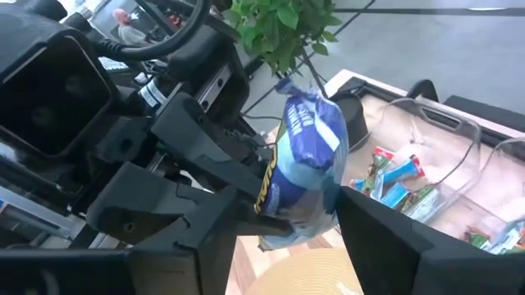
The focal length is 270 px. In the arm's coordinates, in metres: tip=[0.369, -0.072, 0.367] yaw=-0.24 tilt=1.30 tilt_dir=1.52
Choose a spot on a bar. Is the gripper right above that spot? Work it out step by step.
Bar: pixel (308, 160)
Going straight down, the gripper lands at: (289, 195)
Error right in the image ~ 0.018 m
Error up in the image ~ -0.010 m, ignoring height (the point only appears above the landing spot because of the viewpoint)
Image right, in the arm's axes = (cos(yaw), sin(yaw)) = (cos(-0.24), sin(-0.24)) = (0.971, -0.238)
Image up, in the arm's axes = (-sin(yaw), cos(yaw)) = (0.238, 0.971)
Move = error right * image right + error up * image up = 0.018 * (0.971, -0.238) + (-0.010) * (0.238, 0.971) = (0.015, -0.014) m
Target = tip + move = (0.369, -0.072) + (0.015, -0.014) = (0.384, -0.086) m
Length of the move = sqrt(0.015**2 + (-0.014)**2) = 0.021 m
Lined up (within 0.02 m)? 0.021 >= 0.02, so no
